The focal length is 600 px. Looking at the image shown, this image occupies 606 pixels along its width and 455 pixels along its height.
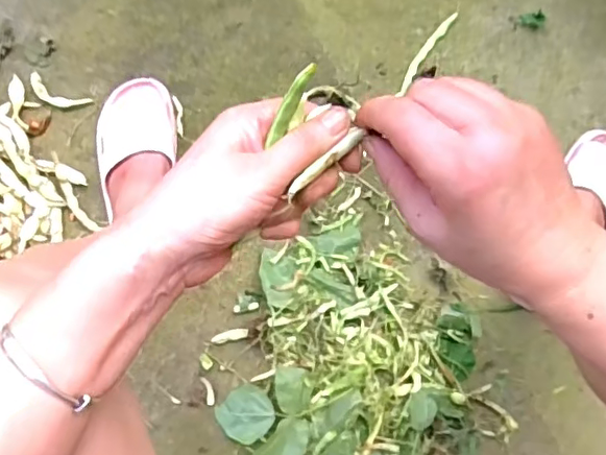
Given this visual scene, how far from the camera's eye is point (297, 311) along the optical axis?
751mm

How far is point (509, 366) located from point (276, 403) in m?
0.299

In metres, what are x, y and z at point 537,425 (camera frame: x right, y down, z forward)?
(0.295, 0.249, 0.749)

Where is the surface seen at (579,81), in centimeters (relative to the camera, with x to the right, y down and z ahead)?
(39.0, -20.5, 84.0)

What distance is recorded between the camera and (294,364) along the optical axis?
29.54 inches

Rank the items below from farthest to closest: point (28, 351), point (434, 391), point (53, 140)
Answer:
point (53, 140), point (434, 391), point (28, 351)

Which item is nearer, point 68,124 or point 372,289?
point 372,289

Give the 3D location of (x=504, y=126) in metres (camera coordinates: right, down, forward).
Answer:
(0.090, -0.045, 0.265)

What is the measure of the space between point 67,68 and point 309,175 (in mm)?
667

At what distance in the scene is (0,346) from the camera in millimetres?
280

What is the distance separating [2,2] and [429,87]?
0.806 m

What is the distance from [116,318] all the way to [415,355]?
1.695 ft

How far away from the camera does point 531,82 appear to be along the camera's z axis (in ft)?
2.746

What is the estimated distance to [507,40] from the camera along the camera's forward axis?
2.766ft

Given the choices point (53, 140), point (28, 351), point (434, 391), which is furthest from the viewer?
point (53, 140)

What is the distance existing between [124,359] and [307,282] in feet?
1.535

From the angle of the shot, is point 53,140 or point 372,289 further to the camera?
point 53,140

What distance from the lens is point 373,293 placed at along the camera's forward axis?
748 millimetres

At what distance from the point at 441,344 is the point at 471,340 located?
40mm

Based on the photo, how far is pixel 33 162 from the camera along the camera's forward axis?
2.604 feet

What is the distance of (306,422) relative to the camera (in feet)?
2.410

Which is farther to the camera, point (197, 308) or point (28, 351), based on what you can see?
point (197, 308)

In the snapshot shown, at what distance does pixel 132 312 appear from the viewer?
0.293 meters
